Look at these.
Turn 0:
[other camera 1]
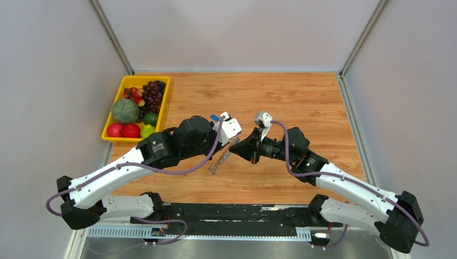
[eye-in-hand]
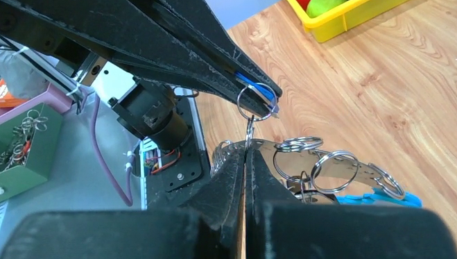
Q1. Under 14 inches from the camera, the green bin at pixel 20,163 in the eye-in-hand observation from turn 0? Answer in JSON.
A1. {"answer": false}

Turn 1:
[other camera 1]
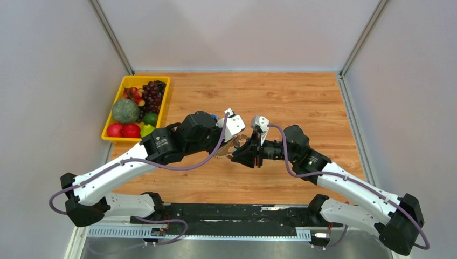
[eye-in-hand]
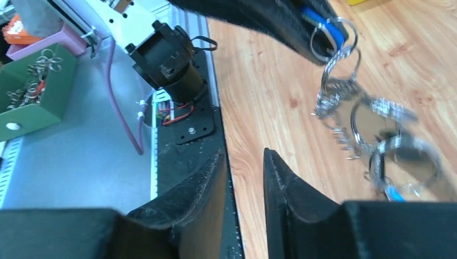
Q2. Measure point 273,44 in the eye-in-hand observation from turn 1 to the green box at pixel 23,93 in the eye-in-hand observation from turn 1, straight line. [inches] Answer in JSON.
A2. {"answer_in": 24.8}

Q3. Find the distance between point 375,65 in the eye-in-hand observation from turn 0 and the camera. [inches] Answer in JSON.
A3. {"answer_in": 17.9}

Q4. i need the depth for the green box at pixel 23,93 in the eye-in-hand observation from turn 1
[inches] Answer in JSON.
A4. {"answer_in": 29.6}

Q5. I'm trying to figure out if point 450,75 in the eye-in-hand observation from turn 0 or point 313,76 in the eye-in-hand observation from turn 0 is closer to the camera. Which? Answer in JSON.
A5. {"answer": "point 450,75 in the eye-in-hand observation from turn 0"}

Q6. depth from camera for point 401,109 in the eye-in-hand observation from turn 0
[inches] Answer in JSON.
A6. {"answer_in": 15.6}

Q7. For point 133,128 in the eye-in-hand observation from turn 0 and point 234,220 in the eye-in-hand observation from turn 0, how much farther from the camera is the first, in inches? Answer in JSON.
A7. {"answer_in": 14.7}

